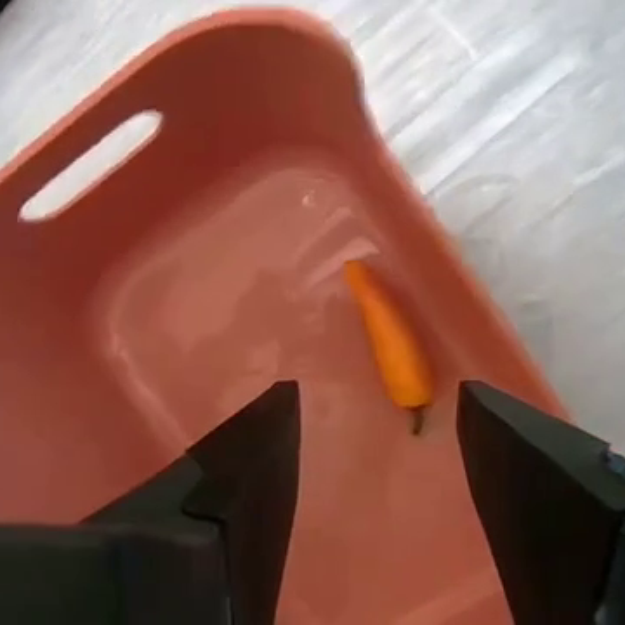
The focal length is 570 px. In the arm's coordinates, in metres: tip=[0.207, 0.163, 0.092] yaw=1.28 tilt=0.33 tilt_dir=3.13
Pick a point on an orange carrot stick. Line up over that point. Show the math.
Orange carrot stick: at (401, 361)
Where the gripper would land: (381, 366)
Error right in the picture ≈ 0.007 m
Error up in the picture ≈ 0.002 m
Picture right, in the arm's axes = (cos(yaw), sin(yaw)) = (cos(1.28), sin(1.28)) = (0.287, 0.958)
Picture up, in the arm's axes = (-sin(yaw), cos(yaw)) = (-0.958, 0.287)
Move = error right × picture right + error up × picture up = 0.007 × (0.287, 0.958) + 0.002 × (-0.958, 0.287) = (0.000, 0.007) m
Target = tip + move = (0.207, 0.163) + (0.000, 0.007) = (0.207, 0.170) m
Distance to move = √(0.000² + 0.007²) = 0.007 m
Already lined up (within 0.02 m)? 0.007 < 0.02, so yes
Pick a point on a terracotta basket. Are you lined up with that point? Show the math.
Terracotta basket: at (98, 323)
Where the gripper would land: (381, 366)
Error right in the picture ≈ -0.108 m
Error up in the picture ≈ 0.013 m
Picture right, in the arm's axes = (cos(yaw), sin(yaw)) = (cos(1.28), sin(1.28)) = (0.287, 0.958)
Picture up, in the arm's axes = (-sin(yaw), cos(yaw)) = (-0.958, 0.287)
Move = error right × picture right + error up × picture up = -0.108 × (0.287, 0.958) + 0.013 × (-0.958, 0.287) = (-0.043, -0.100) m
Target = tip + move = (0.207, 0.163) + (-0.043, -0.100) = (0.164, 0.063) m
Distance to move = √((-0.043)² + (-0.100)²) = 0.109 m
Lined up (within 0.02 m)? 0.109 ≥ 0.02, so no
